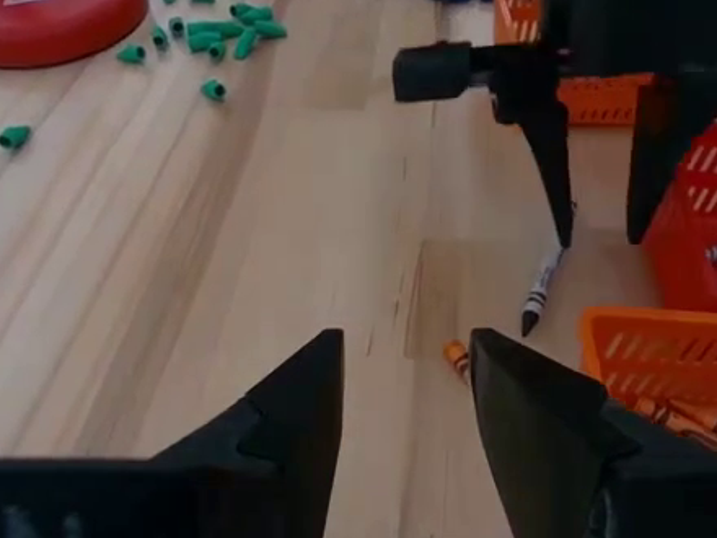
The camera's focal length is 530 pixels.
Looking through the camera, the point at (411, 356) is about 248 mm away.
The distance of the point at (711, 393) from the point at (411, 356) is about 129 mm.
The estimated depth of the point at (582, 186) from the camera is 311 mm.
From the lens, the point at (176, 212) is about 303 mm away.
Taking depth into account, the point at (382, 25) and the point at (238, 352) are 297 mm apart.
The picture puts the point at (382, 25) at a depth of 417 mm.
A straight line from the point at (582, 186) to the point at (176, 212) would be 238 mm long.
